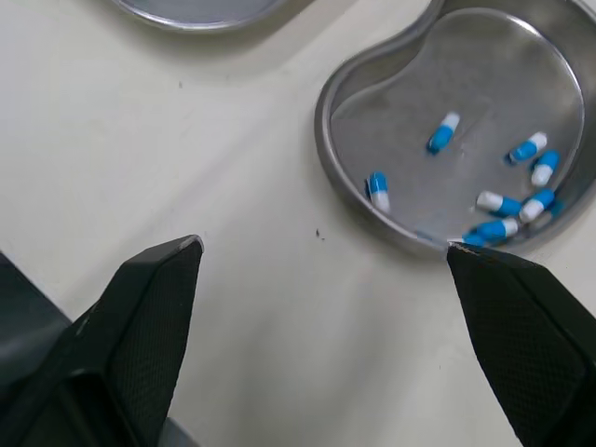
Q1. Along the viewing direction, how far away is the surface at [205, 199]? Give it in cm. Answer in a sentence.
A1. The z-distance from the camera to the surface at [205, 199] is 15.7 cm.

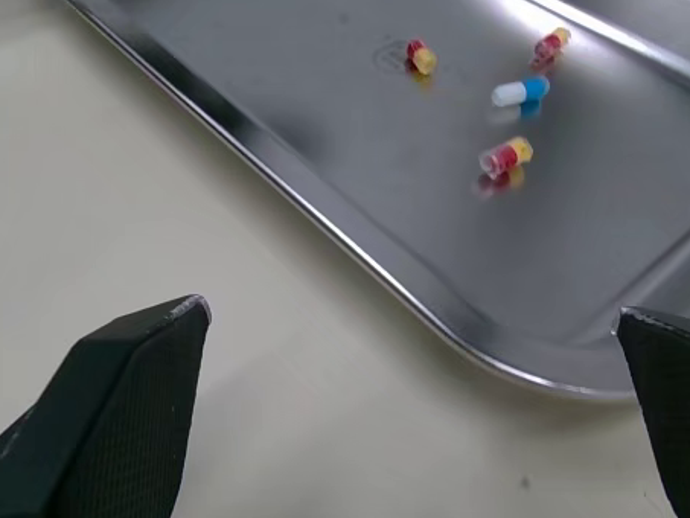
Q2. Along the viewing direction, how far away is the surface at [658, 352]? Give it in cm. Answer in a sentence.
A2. The z-distance from the camera to the surface at [658, 352] is 8.8 cm.

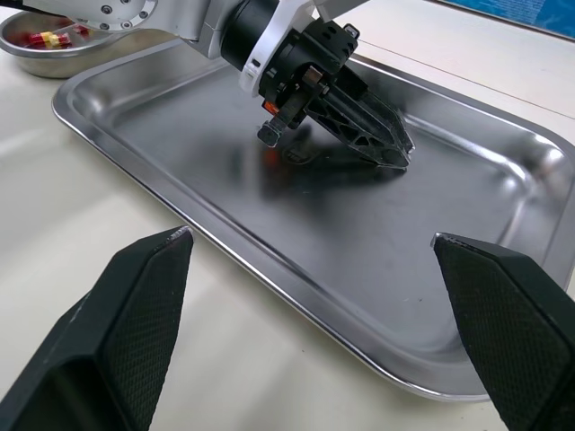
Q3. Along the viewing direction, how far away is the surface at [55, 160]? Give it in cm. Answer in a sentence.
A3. The z-distance from the camera to the surface at [55, 160] is 21.8 cm.

